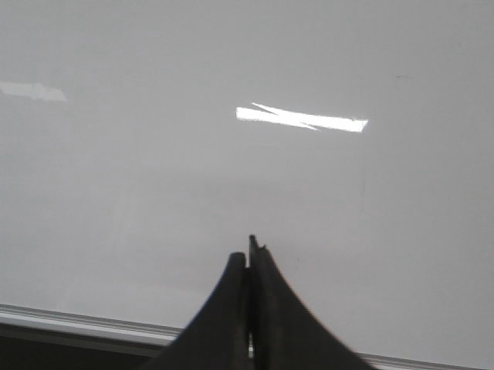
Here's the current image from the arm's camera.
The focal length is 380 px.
With respect to the fingers, the bottom rail @ (93, 322) is located on the left.
Looking through the camera, the bottom rail @ (93, 322) is about 0.358 m away.
The up/down offset of the bottom rail @ (93, 322) from the tool axis, in the gripper frame, is 0.183 m down.
